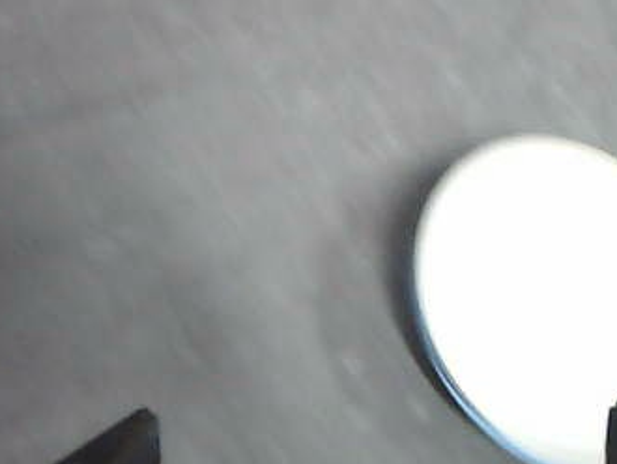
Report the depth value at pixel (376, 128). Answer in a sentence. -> The distance between the lens and pixel (376, 128) is 53.5 centimetres.
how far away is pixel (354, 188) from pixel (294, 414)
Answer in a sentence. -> The 3D distance between pixel (294, 414) and pixel (354, 188) comes to 14.4 centimetres.
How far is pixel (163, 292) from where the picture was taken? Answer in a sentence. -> Pixel (163, 292) lies at roughly 45.8 centimetres from the camera.
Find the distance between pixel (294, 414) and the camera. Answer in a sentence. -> The range from the camera to pixel (294, 414) is 44.2 centimetres.
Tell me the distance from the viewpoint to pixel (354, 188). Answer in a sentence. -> From the lens, pixel (354, 188) is about 51.2 centimetres away.
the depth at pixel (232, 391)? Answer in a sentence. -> The photo places pixel (232, 391) at a depth of 44.1 centimetres.
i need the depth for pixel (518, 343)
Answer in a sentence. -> Seen from the camera, pixel (518, 343) lies at a depth of 48.4 centimetres.
